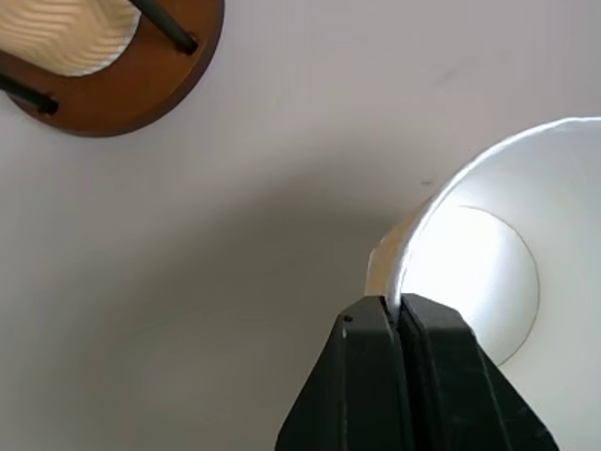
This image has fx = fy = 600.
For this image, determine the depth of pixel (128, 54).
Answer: It's 25.2 centimeters away.
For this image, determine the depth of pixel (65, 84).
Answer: It's 25.6 centimeters away.
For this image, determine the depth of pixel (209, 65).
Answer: It's 25.4 centimeters away.
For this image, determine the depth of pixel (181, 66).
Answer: It's 24.6 centimeters away.
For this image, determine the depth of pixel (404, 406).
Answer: It's 6.5 centimeters away.
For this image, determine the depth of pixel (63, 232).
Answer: It's 26.0 centimeters away.
